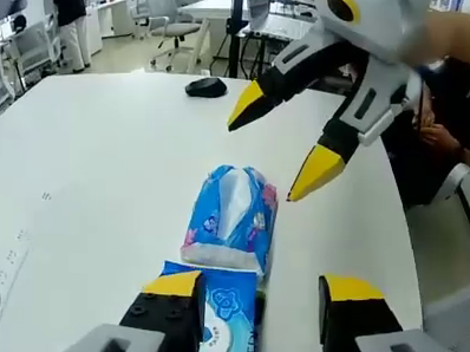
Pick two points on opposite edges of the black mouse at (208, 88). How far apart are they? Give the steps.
Actual size ≈ 10.0 cm
Endpoints: (185, 88), (227, 88)
Size in pixels = 227 - 185 = 42 px
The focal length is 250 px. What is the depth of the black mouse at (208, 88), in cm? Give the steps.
Distance from the camera = focal length · actual size / size in pixels = 250 · 10.0 / 42 = 59.5 cm
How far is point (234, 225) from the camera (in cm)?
26.2
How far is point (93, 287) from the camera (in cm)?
22.6
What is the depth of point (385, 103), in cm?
15.8
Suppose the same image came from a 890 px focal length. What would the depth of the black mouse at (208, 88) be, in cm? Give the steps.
Distance from the camera = focal length · actual size / size in pixels = 890 · 10.0 / 42 = 211.9 cm
